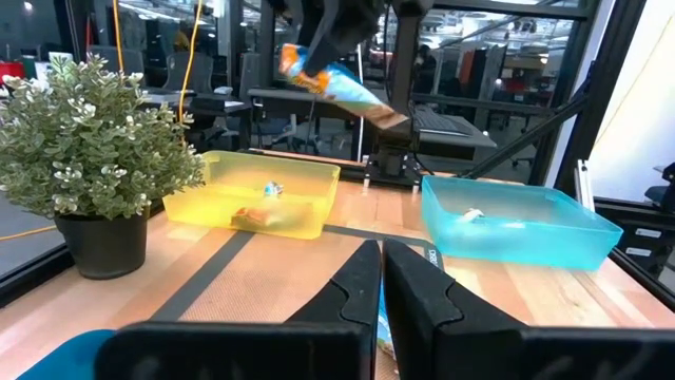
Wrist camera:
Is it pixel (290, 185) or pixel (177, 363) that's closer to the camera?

pixel (177, 363)

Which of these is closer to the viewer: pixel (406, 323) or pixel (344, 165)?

pixel (406, 323)

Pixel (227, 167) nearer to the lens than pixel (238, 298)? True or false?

false

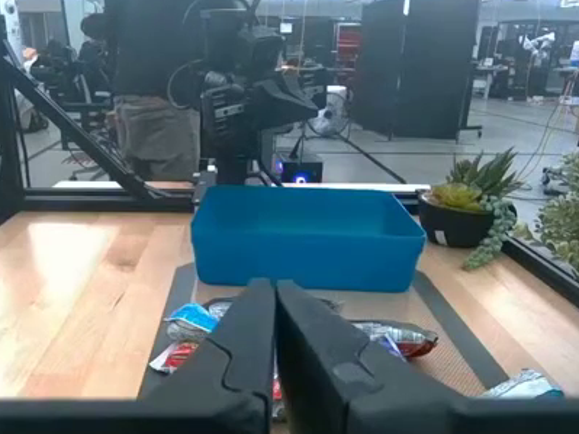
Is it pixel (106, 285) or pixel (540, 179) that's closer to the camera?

pixel (106, 285)

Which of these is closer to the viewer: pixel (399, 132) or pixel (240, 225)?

pixel (240, 225)

